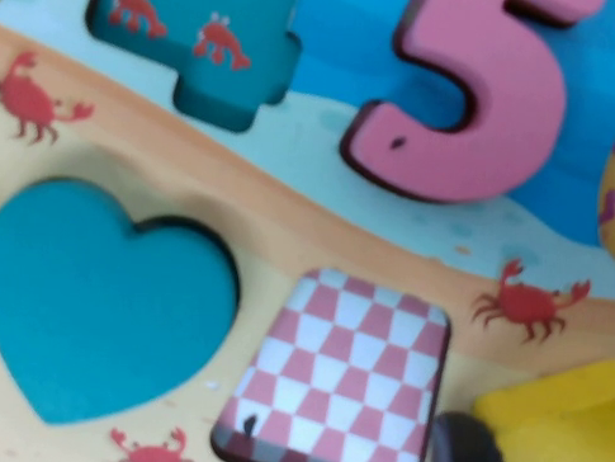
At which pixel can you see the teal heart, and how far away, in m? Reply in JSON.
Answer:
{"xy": [97, 293], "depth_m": 0.089}

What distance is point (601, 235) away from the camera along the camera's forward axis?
0.103m

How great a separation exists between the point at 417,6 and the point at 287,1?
0.62 inches

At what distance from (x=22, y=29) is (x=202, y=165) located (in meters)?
0.026

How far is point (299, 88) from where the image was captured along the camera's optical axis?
0.306 ft

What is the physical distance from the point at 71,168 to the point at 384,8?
4.2cm

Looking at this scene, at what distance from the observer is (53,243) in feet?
0.287

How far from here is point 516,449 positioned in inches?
3.69

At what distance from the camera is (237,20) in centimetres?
9.5

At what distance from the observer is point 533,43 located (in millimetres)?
89

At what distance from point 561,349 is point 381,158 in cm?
3.6

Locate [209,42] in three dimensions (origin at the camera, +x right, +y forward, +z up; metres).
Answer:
(-0.012, 0.095, 0.023)

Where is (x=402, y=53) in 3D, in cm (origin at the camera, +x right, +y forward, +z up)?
(1.1, 9.3, 2.1)

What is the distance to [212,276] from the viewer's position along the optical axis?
90 mm

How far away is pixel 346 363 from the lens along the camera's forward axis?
10.2 cm
